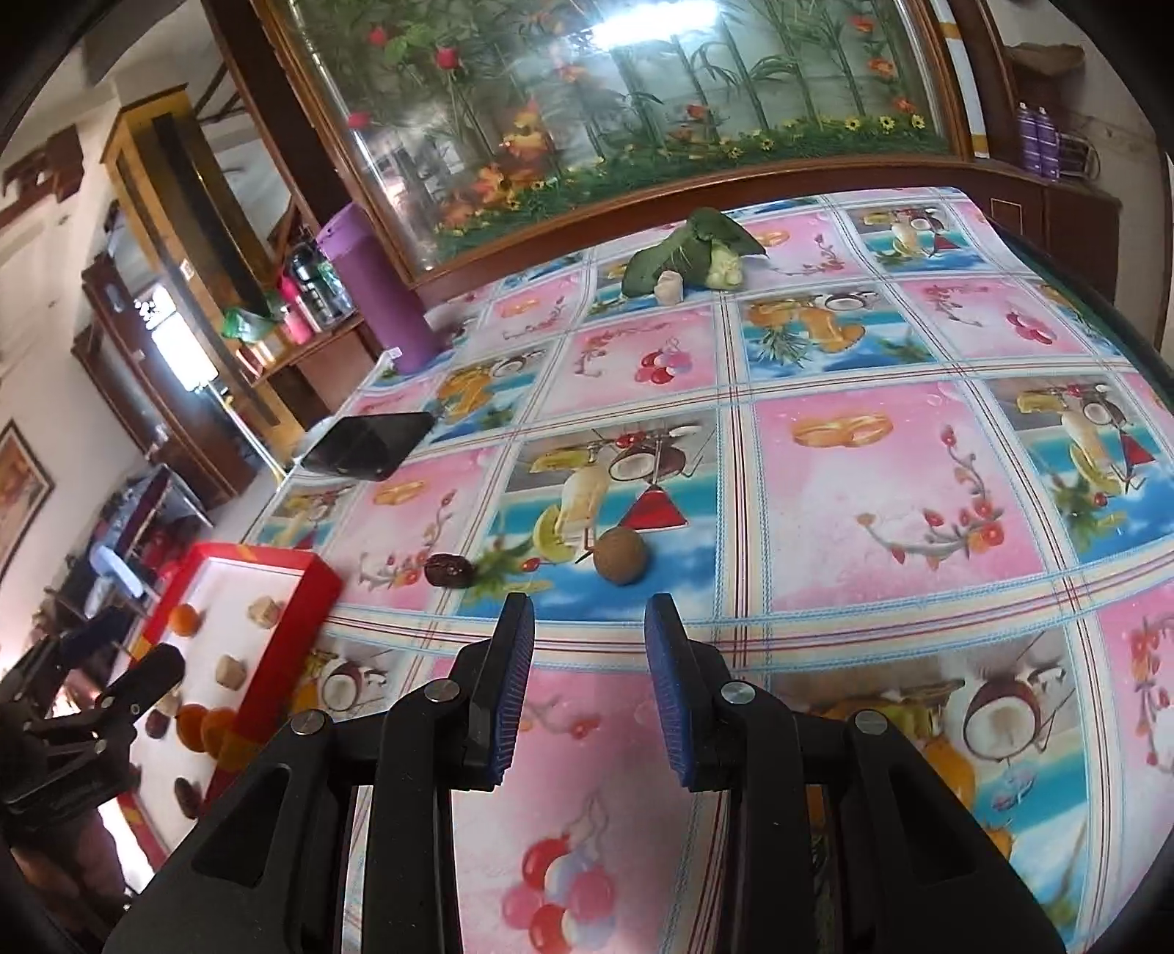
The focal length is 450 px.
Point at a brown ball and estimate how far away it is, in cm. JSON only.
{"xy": [621, 551], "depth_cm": 17.6}
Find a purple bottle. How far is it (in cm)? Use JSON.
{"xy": [393, 310], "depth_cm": 45.7}
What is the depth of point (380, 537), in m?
0.280
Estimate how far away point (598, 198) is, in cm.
107.8
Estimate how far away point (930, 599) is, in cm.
12.4
